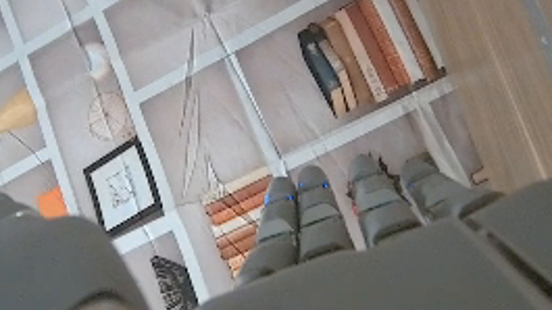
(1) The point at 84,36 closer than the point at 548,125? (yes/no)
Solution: No.
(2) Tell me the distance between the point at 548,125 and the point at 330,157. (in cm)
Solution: 27.4 cm.
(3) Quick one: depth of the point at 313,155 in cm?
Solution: 60.6 cm.
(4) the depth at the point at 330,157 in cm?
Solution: 60.2 cm.
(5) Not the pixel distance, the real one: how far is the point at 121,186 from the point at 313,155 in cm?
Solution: 27.4 cm.
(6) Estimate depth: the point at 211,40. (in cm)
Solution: 64.8 cm.
